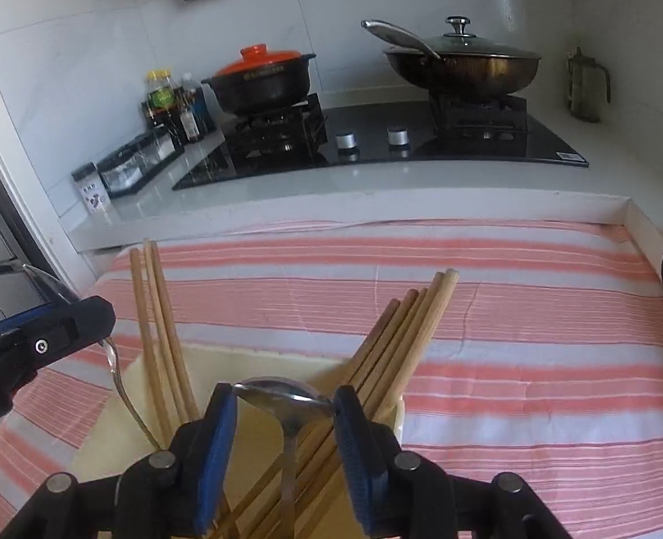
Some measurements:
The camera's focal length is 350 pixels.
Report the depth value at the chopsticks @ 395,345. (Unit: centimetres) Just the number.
14.8

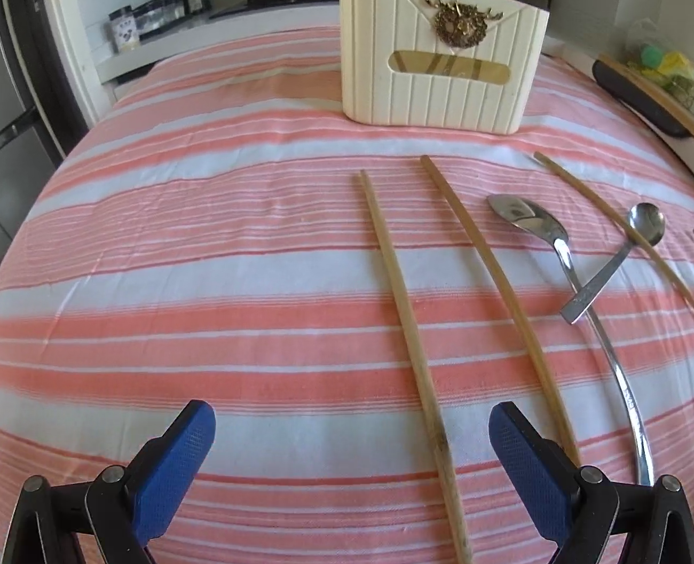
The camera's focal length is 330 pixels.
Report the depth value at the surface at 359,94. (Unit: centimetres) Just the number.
22.6

